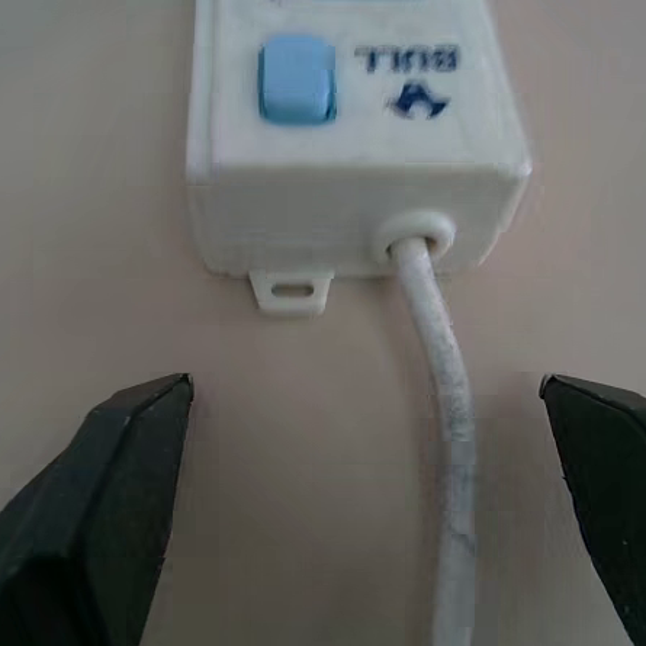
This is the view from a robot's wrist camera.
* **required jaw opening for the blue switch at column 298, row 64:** 0.5 inches
